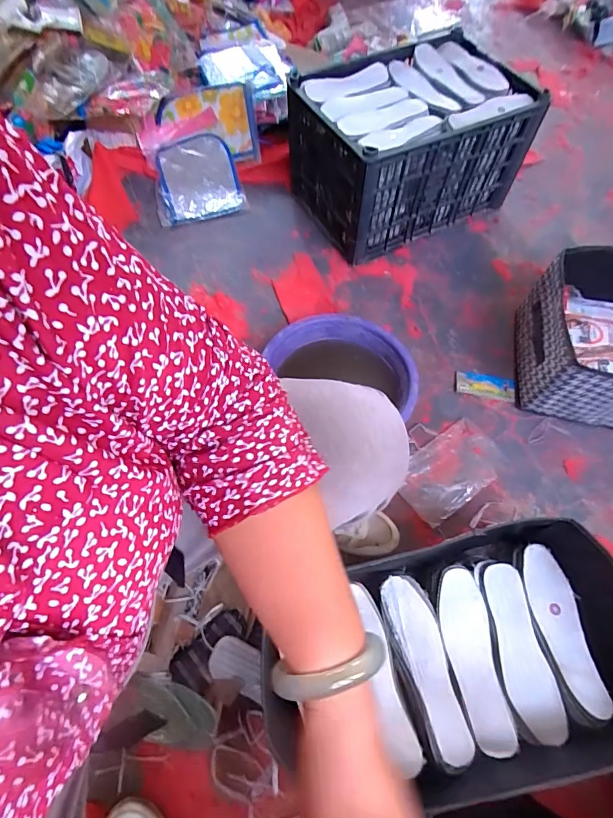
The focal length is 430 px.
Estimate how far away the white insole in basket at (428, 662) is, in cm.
58.7
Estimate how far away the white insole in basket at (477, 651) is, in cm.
59.8
